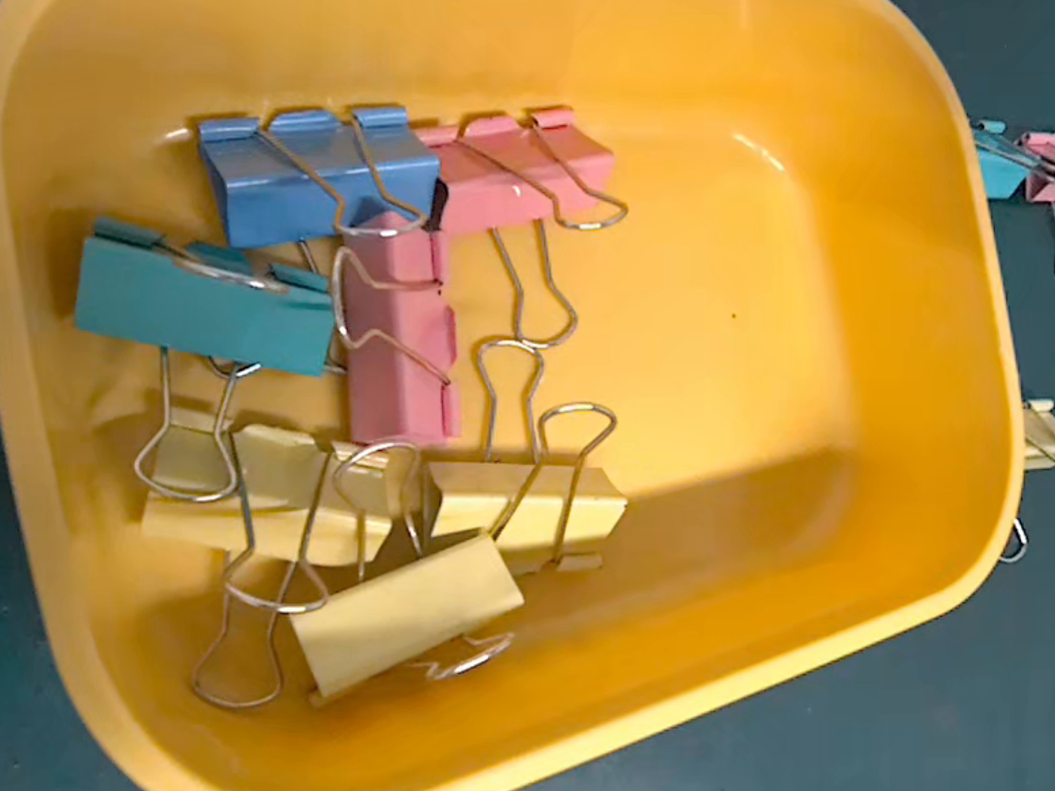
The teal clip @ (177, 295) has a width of 2cm.
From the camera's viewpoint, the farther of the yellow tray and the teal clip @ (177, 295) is the yellow tray.
